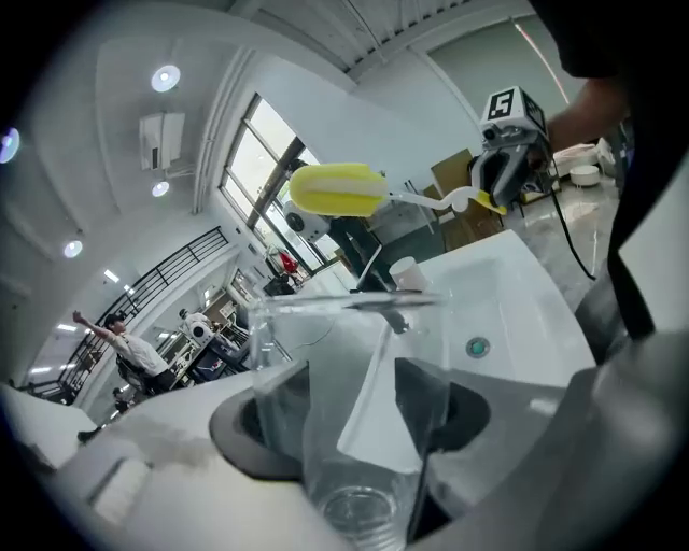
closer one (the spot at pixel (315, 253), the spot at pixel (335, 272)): The spot at pixel (335, 272)
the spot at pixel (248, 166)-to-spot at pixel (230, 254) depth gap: 1.6 meters
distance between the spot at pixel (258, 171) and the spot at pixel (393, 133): 3.2 meters
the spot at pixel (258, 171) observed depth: 3.2 meters
